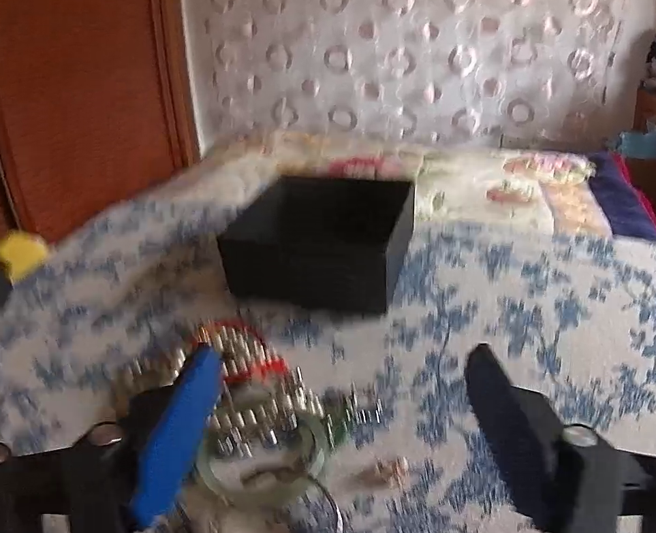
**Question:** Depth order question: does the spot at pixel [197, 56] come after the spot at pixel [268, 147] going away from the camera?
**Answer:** yes

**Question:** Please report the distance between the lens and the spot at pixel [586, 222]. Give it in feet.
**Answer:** about 3.0 ft

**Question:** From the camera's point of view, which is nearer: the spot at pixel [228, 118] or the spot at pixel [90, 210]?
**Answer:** the spot at pixel [90, 210]

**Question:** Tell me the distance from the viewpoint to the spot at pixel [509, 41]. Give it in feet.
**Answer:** about 5.5 ft

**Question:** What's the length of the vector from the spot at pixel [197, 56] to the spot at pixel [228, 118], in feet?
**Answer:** about 1.4 ft

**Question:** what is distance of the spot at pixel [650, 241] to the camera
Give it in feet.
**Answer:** about 2.7 ft

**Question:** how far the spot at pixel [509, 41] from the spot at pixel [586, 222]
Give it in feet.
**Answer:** about 4.1 ft

